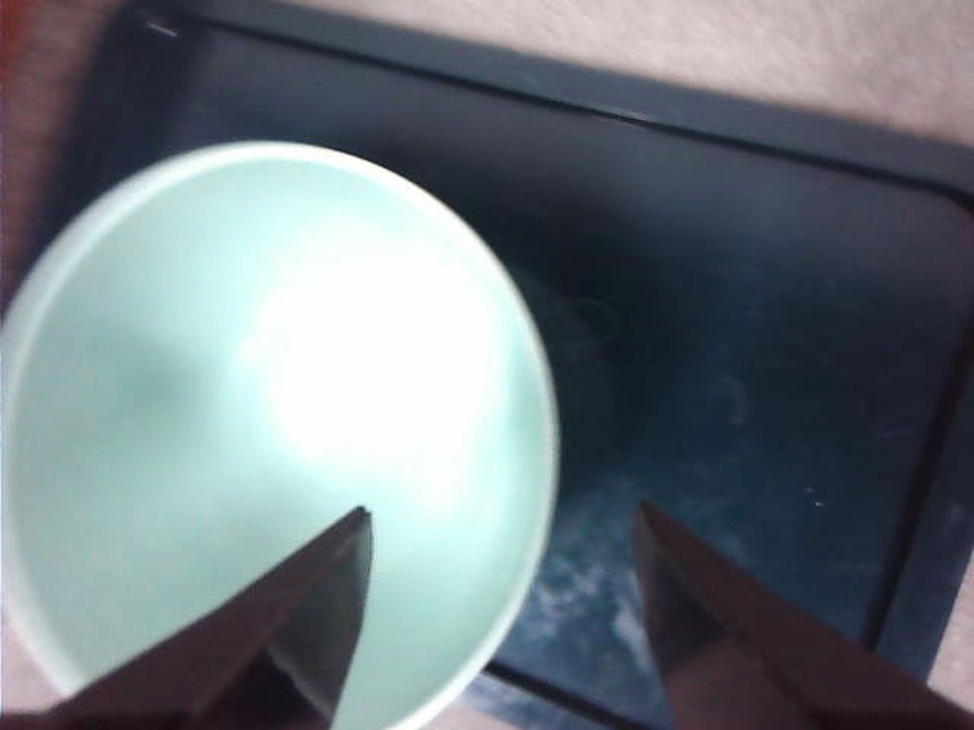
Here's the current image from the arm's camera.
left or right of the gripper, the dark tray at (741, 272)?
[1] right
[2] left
[1] right
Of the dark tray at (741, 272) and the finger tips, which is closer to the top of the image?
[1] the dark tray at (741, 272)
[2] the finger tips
[1] the dark tray at (741, 272)
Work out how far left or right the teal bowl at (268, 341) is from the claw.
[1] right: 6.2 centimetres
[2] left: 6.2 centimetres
[2] left: 6.2 centimetres
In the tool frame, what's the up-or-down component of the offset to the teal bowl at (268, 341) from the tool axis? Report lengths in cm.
up: 1.2 centimetres
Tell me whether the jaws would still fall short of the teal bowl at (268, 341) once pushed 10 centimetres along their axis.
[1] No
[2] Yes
[1] No
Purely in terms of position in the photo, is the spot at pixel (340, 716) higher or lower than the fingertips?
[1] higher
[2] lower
[2] lower
